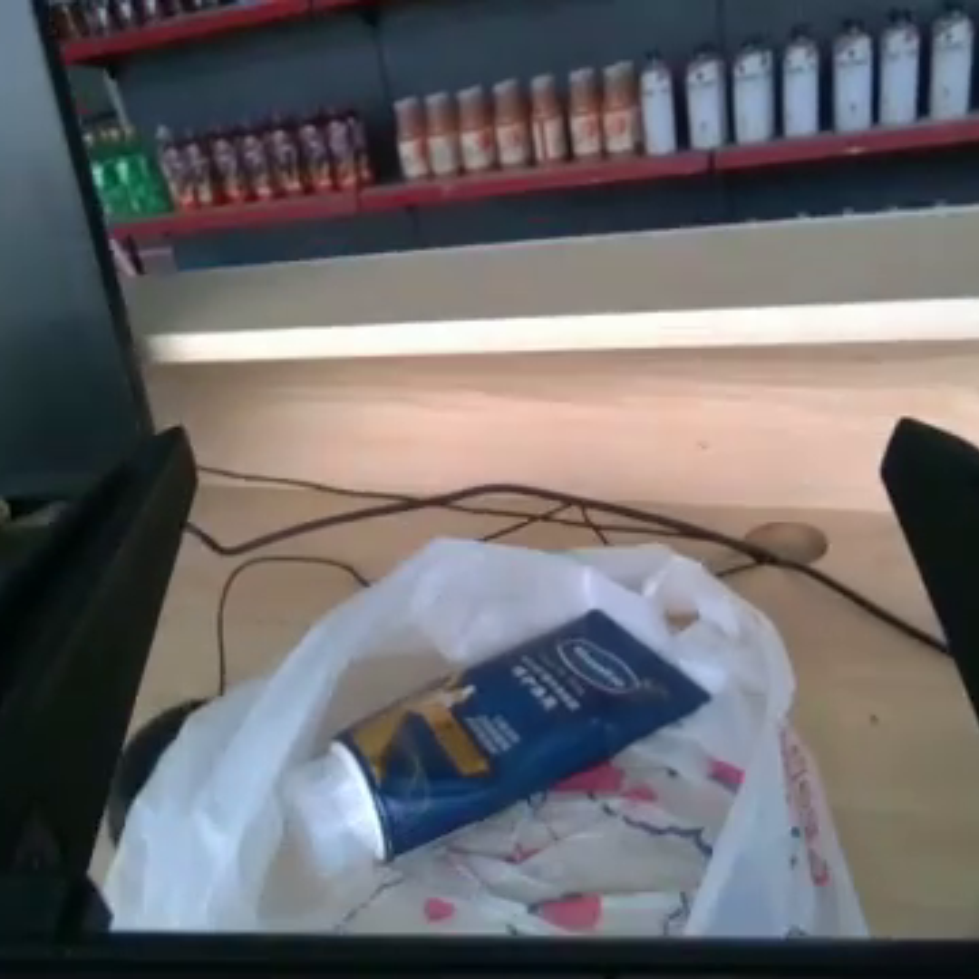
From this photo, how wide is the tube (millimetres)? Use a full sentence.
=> The true width of the tube is 68 millimetres.
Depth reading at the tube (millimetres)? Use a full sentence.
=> The depth of the tube is 418 millimetres.
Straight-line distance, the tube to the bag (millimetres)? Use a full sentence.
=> A straight line from the tube to the bag would be 68 millimetres long.
